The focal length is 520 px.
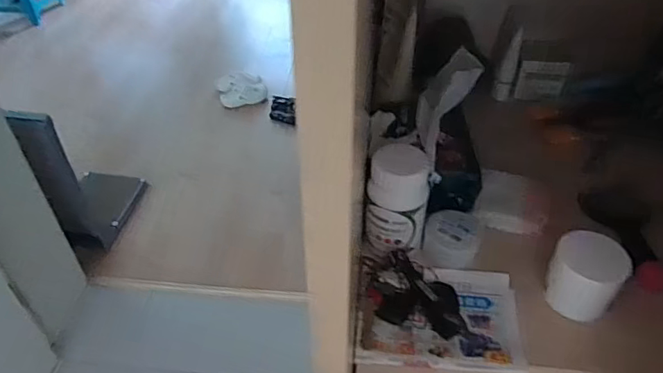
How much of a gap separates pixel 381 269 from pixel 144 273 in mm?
1900

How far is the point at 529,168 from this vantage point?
0.629m

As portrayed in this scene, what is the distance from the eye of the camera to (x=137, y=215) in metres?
2.096

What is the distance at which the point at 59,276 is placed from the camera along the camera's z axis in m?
1.744

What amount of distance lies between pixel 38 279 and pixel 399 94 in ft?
4.960

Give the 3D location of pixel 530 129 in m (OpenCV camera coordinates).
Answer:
(0.259, -0.075, 0.673)

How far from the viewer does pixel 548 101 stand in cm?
71.3

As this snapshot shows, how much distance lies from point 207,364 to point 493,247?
1.313 metres

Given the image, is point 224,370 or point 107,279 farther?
point 107,279

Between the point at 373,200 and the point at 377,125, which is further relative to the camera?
the point at 377,125

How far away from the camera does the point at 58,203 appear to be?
164.9cm

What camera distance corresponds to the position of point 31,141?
59.49 inches

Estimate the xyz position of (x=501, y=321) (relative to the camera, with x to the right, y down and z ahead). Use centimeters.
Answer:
(15.6, 12.4, 47.3)

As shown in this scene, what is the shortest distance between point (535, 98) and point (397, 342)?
1.474 ft

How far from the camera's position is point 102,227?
1.913m

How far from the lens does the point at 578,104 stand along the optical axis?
699 millimetres

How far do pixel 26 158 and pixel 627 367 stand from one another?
156.2 centimetres

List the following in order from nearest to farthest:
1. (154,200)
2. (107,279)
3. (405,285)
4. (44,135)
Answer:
1. (405,285)
2. (44,135)
3. (107,279)
4. (154,200)

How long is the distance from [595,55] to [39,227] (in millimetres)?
1581

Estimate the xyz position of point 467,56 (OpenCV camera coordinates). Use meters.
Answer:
(0.148, -0.141, 0.562)

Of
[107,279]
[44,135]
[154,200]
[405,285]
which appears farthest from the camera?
[154,200]

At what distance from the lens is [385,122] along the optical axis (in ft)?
1.915

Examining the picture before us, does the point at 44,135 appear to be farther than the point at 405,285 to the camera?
Yes
